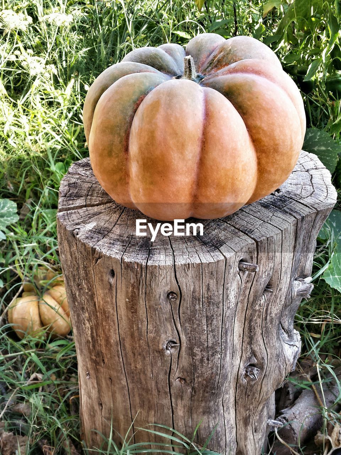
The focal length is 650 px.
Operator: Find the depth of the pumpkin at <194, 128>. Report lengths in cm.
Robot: 91.4cm
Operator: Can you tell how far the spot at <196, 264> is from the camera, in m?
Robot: 0.958m
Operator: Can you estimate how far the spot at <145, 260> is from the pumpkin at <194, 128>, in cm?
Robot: 20.8cm
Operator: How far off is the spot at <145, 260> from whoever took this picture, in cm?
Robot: 96.5cm
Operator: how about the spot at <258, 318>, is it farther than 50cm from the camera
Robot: yes
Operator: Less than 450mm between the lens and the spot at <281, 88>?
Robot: no
